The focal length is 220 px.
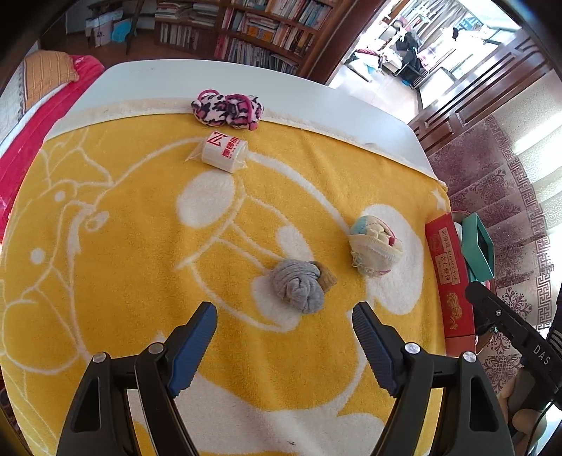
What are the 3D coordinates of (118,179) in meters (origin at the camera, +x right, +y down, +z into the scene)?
(-0.182, -0.070, 0.180)

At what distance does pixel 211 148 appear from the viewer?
0.196 metres

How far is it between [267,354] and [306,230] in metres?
0.134

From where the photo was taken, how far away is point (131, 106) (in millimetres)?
205

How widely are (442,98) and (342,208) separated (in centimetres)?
165.4

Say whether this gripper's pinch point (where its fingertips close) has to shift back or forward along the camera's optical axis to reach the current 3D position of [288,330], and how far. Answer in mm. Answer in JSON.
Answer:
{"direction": "forward", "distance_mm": 59}

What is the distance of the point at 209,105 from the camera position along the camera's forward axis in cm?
21.4

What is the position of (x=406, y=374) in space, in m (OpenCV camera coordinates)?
(0.042, 0.045, 0.055)

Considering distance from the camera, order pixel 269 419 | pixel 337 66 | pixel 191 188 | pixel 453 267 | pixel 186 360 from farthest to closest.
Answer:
pixel 337 66, pixel 453 267, pixel 191 188, pixel 269 419, pixel 186 360

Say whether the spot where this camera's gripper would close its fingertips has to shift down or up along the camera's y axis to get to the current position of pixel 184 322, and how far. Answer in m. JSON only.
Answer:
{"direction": "down", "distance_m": 0.033}

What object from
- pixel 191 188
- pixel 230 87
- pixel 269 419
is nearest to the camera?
pixel 269 419

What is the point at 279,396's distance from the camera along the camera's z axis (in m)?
0.162

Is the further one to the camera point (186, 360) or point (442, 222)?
point (442, 222)

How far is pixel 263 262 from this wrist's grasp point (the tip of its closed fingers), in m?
0.079

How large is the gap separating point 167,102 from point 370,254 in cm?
32.7

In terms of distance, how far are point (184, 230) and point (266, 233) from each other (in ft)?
0.267

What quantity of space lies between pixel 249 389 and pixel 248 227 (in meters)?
0.155

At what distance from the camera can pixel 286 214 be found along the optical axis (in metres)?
0.233

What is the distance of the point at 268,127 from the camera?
0.895 feet

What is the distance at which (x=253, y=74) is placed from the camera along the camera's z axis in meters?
0.330

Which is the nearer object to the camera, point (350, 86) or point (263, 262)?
point (263, 262)

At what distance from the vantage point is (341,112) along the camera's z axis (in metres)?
0.363

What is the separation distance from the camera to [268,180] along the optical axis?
241mm

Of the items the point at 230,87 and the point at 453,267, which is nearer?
the point at 453,267

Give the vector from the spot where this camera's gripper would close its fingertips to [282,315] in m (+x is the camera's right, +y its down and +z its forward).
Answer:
(-0.001, 0.033, 0.062)

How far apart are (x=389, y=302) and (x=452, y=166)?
83.2 cm

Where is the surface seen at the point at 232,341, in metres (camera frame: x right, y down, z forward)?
(-0.044, 0.085, 0.170)
